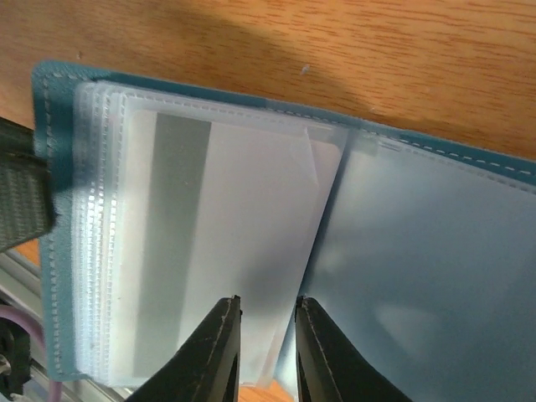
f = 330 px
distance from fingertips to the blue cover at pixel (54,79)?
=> The gap is 8.1 centimetres.
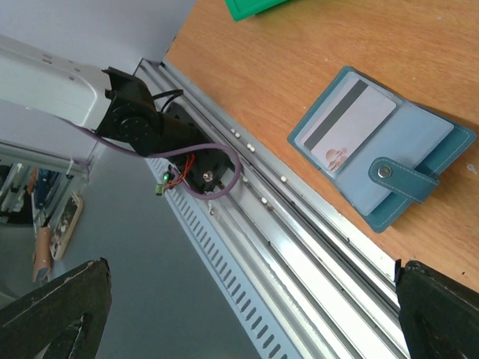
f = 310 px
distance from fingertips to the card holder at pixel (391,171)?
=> The gap is 17.8 centimetres.
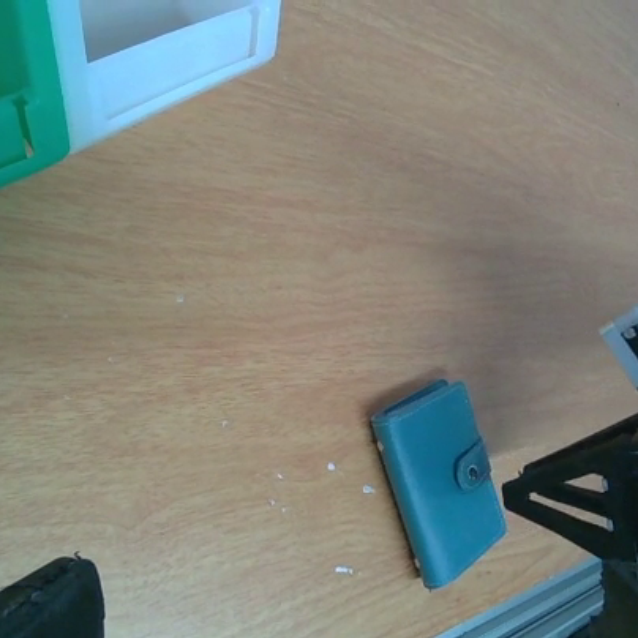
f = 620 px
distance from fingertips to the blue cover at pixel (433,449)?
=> The gap is 27.3 centimetres.
